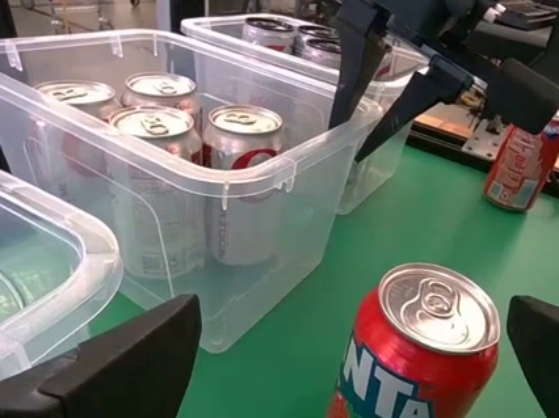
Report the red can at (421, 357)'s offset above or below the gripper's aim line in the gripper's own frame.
Down by 0.045 metres
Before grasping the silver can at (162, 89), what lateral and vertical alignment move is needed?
Left by 0.133 metres, then up by 0.052 metres
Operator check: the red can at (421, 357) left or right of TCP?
Right
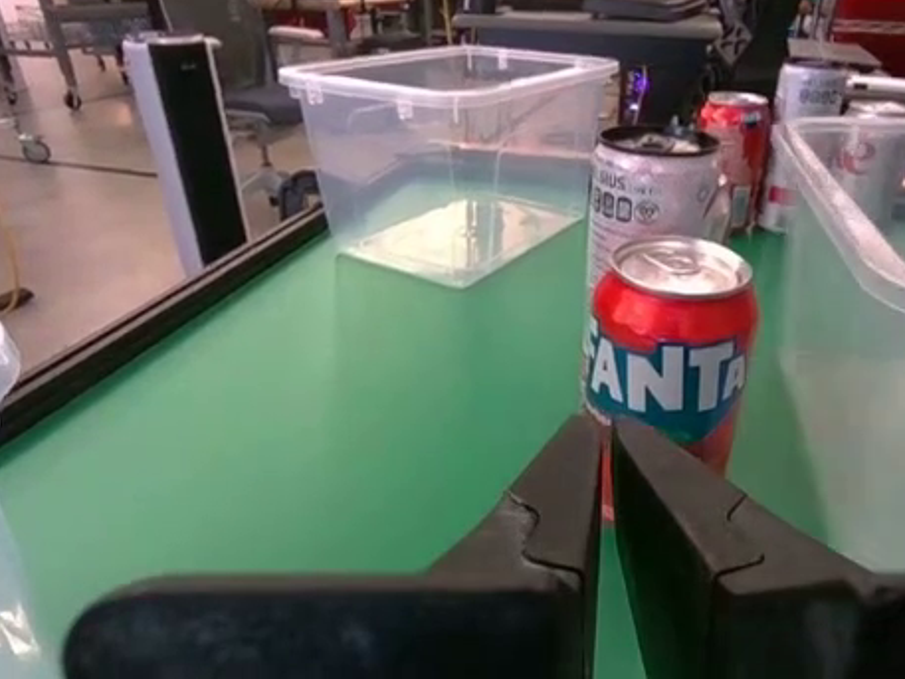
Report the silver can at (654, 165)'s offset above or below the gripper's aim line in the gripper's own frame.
Up by 0.029 metres
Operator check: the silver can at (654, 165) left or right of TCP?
Right
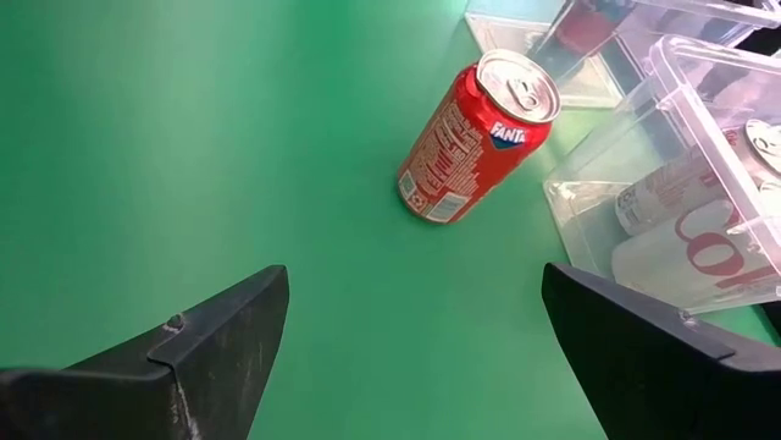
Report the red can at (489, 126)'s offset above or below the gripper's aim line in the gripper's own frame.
Up by 0.028 metres
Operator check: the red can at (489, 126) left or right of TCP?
Right
